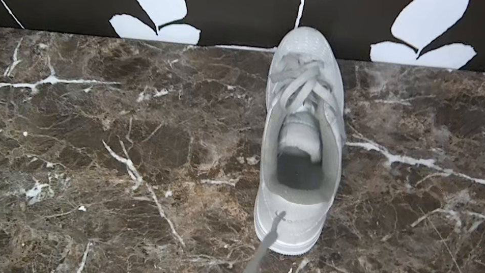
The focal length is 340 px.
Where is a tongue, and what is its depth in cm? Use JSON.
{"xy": [301, 128], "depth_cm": 34.8}
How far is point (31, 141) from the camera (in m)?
0.44
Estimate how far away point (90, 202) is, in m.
0.40
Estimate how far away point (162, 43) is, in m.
0.52
